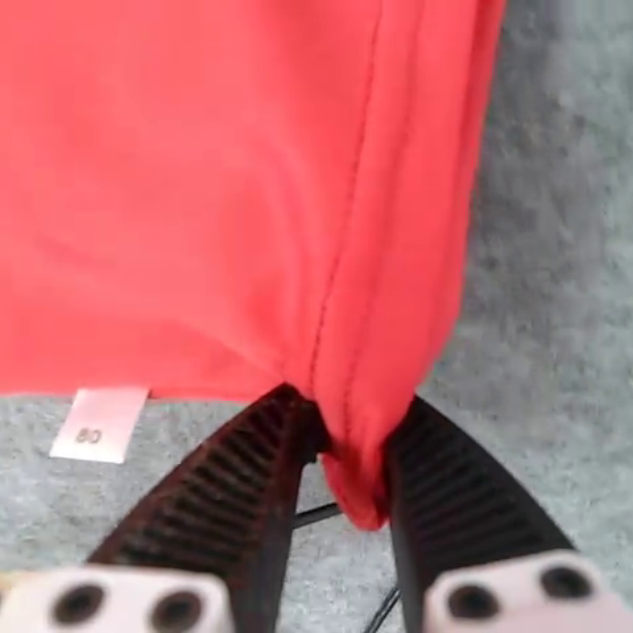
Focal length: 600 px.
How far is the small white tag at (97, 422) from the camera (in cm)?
16.9
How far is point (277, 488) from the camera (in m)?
0.098
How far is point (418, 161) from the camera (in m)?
0.128
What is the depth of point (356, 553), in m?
0.206
